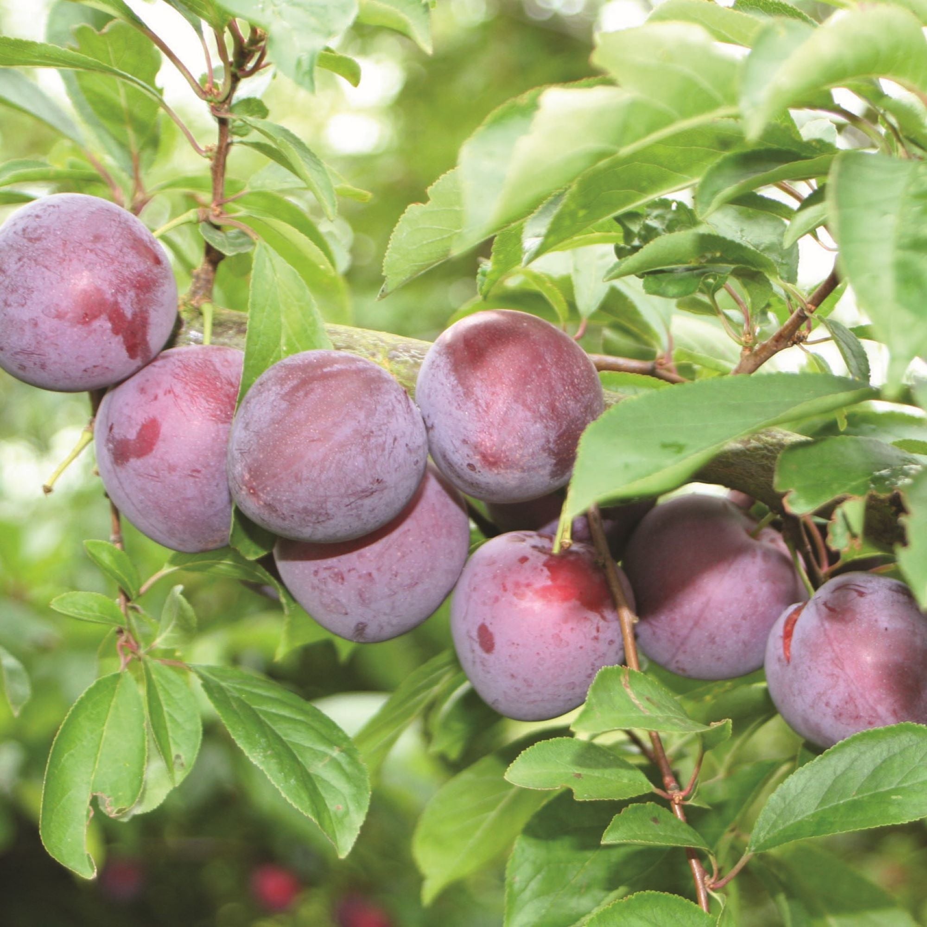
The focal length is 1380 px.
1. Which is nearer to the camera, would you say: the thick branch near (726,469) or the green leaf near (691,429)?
green leaf
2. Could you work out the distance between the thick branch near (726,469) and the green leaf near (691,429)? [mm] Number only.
91
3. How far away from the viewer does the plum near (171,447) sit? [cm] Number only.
36.7
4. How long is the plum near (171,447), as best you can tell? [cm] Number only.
5.3
